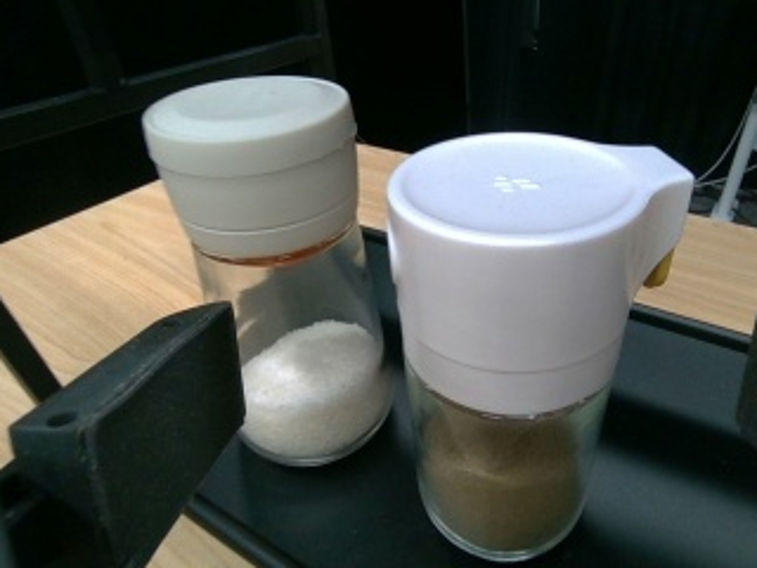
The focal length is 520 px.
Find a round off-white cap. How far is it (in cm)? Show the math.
Location: (249, 136)
Opposite edges: (165, 180), (352, 153)
Span in the image = sqrt((352 - 165)^2 + (180 - 153)^2) = 189 px
Real span: about 5.0 cm
Depth = focal length * real span / span in the image = 520 * 5.0 / 189 = 13.8 cm
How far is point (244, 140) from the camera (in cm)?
12.6
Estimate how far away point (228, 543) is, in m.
0.181
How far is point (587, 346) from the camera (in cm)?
11.5
